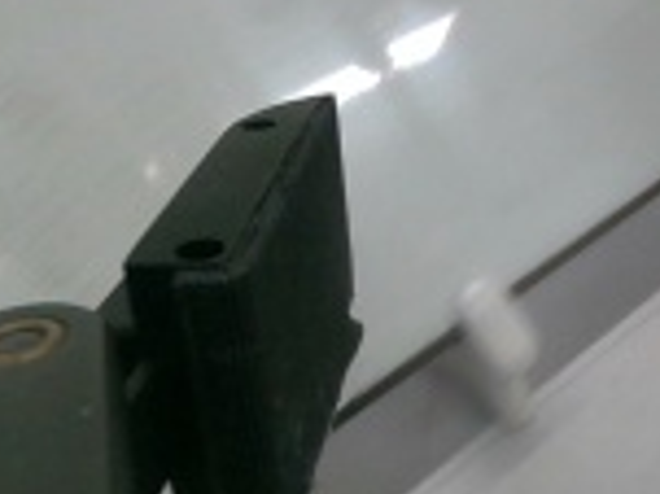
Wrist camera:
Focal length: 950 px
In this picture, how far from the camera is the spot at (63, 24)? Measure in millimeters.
Roughly 198 mm

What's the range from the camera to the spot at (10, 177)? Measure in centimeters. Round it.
Roughly 19 cm

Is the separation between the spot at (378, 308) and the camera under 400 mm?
Yes

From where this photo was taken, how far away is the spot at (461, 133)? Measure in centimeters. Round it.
Roughly 22 cm

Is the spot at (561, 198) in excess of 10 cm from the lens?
Yes

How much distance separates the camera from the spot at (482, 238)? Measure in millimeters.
Roughly 213 mm

